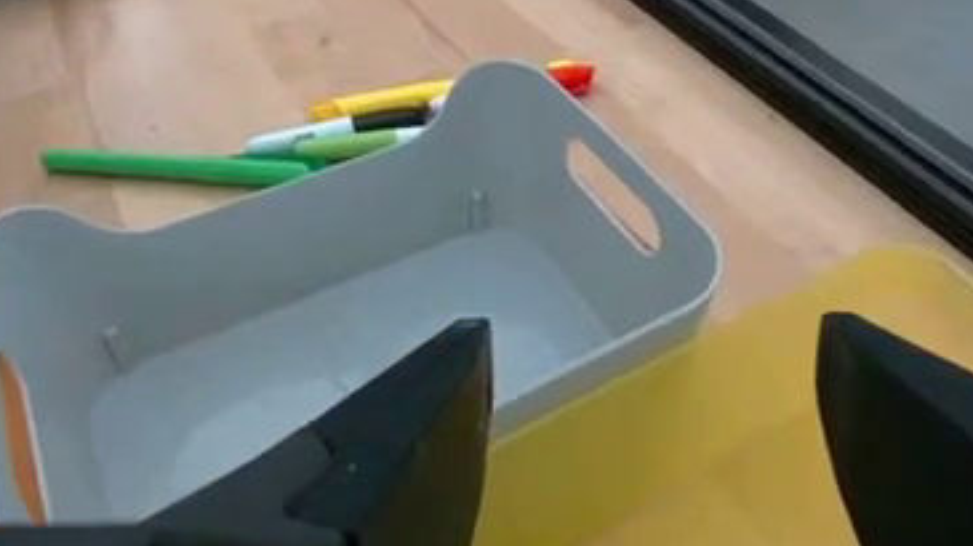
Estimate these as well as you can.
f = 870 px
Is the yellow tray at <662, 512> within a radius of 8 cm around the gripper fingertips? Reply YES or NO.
NO
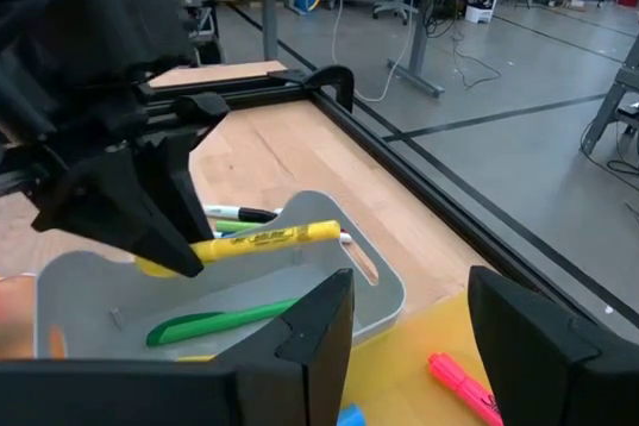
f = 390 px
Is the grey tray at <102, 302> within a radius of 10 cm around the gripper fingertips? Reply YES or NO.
NO
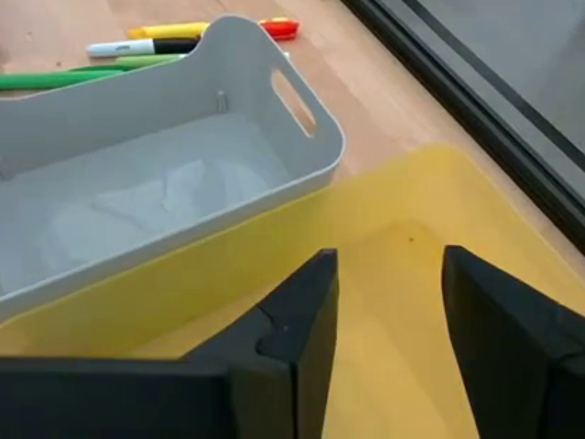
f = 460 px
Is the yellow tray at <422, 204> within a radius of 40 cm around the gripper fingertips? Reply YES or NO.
YES
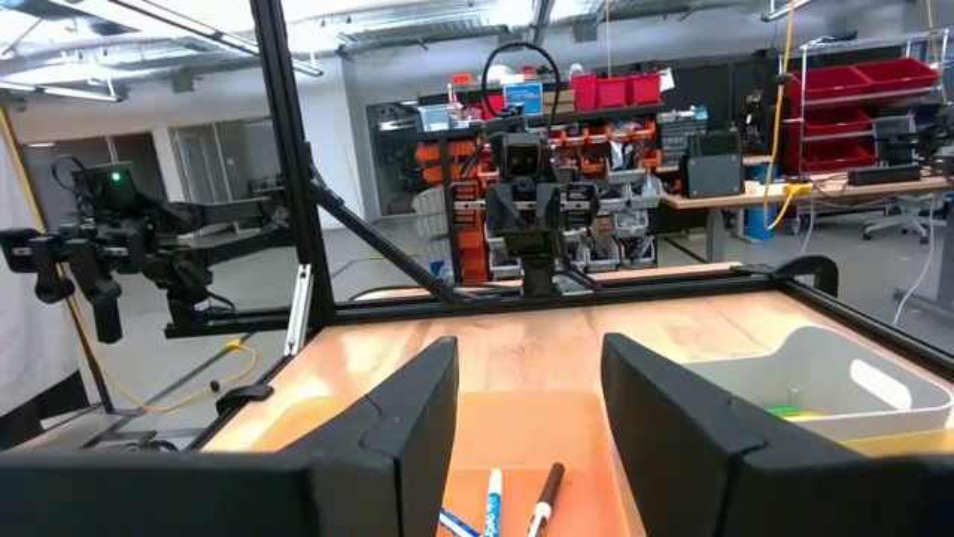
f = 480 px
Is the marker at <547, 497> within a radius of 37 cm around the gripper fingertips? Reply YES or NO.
YES
